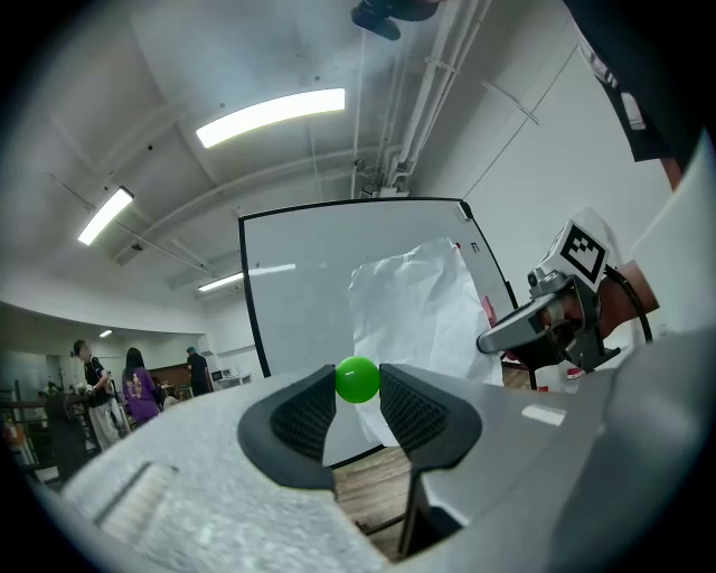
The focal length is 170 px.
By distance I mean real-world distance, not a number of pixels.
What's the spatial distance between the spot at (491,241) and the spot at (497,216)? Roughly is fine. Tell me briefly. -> About 12 inches, straight-line.
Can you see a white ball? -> No.
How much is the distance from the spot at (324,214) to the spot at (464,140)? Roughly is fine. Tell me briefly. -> Around 80 inches.
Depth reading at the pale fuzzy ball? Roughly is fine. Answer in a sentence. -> No pale fuzzy ball in view, so I can't say.
